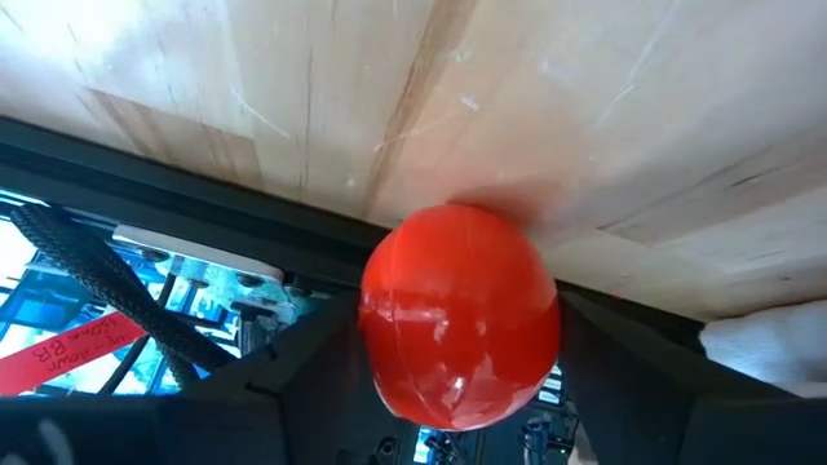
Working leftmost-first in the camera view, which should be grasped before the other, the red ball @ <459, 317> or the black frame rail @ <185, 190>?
the black frame rail
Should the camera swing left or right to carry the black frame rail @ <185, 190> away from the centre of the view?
right
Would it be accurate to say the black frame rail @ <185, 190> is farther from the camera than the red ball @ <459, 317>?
yes
